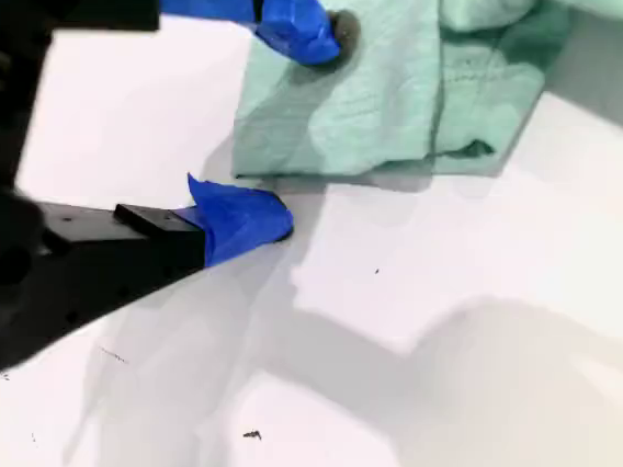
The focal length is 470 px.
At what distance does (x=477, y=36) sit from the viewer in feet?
0.350

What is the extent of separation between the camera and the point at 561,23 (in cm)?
9.9

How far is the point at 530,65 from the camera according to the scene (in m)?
0.102

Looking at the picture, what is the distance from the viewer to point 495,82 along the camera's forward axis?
0.346 ft

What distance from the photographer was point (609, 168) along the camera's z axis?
9.1 centimetres
